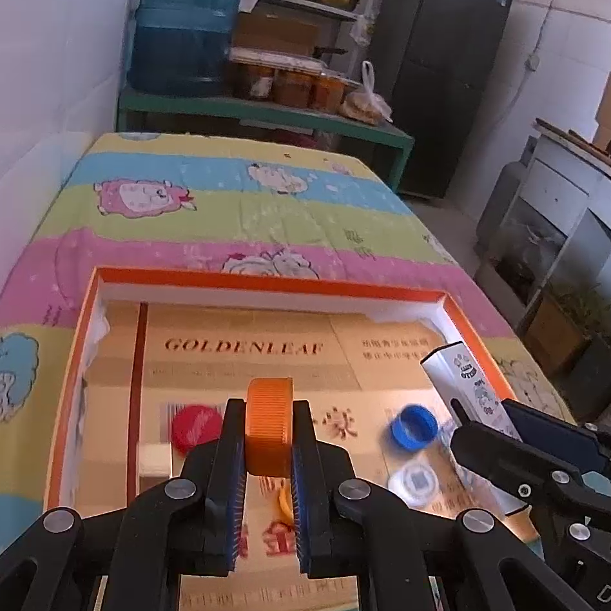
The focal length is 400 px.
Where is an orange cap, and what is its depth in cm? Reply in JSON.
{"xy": [270, 434], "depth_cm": 10.1}
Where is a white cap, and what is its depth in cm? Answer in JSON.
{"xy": [419, 478], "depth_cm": 20.9}
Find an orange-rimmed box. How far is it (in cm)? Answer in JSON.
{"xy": [272, 281], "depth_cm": 30.4}
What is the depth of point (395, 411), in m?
0.259
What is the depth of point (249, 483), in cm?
20.0
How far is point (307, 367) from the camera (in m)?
0.275
